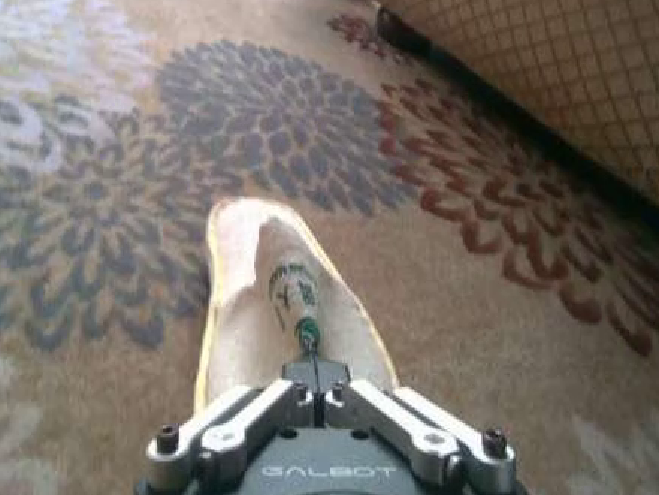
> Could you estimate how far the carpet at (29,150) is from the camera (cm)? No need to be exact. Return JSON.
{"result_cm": 40}
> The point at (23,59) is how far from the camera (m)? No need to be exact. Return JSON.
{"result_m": 0.50}
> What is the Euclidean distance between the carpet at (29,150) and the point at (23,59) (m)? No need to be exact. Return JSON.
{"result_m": 0.16}
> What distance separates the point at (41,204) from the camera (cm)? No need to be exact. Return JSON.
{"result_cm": 36}
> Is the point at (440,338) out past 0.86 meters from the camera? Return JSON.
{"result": false}
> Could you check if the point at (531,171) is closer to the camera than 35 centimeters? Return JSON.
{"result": false}
